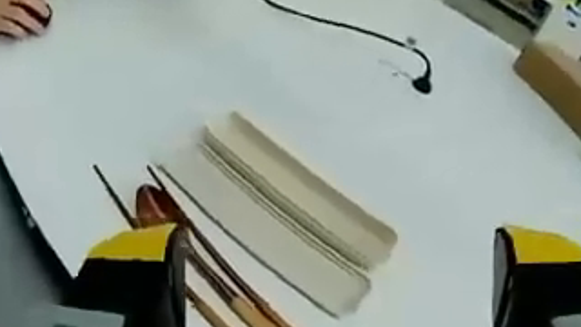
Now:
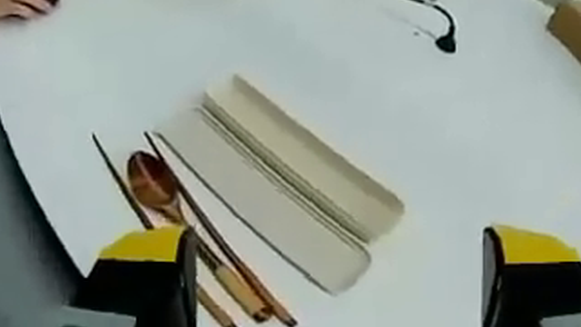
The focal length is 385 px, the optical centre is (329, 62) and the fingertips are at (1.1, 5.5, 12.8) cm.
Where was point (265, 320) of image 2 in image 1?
out of view
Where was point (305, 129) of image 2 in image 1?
[303, 166]
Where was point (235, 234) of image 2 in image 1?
[244, 265]
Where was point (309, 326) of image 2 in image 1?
out of view
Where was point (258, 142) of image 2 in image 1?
[260, 176]
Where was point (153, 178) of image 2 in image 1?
[162, 212]
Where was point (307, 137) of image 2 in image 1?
[304, 173]
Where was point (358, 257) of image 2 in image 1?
[358, 283]
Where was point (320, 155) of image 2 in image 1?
[317, 190]
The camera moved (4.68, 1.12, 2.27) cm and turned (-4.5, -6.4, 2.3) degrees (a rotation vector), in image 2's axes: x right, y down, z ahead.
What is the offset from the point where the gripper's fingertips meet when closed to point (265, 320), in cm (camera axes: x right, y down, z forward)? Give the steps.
Match in image 1: out of view, so can't triangulate
Estimated depth ≈ 24.7 cm
Right of the camera ≈ -4.9 cm
Down from the camera ≈ 20.0 cm
From the fingertips = (right, down, depth) - fingertips = (-4.9, 20.0, 24.7) - (1.1, 5.5, 12.8) = (-6.0, 14.5, 11.9) cm
Would closing now pinch that exact spot? no
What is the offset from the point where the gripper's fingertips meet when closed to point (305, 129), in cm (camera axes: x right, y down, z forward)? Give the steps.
Match in image 1: (303, 166)
Lens distortion: small
Corrected for the turn = (303, 166) rotated by (4.5, 6.4, -2.3) degrees = (350, 134)
Parallax in x = 350 - 305 = 45 px
Pixels from centre = 350 - 329 = 21 px
Depth = (focal length * move right - pixels from centre * move ahead) / parallax = (385 * 4.68 - 21 * 2.27) / 45 = (1801.8 - 47.67) / 45 = 1754.13 / 45 = 39.0 cm
Right of the camera = (x - centre x) * depth / focal length = (305 - 329) * 39.0 / 385 = -2.4 cm
Down from the camera = (y - centre y) * depth / focal length = (129 - 62) * 39.0 / 385 = 6.8 cm
From the fingertips = (right, down, depth) - fingertips = (-2.4, 6.8, 39.0) - (1.1, 5.5, 12.8) = (-3.5, 1.3, 26.2) cm
Would closing now pinch that exact spot? no
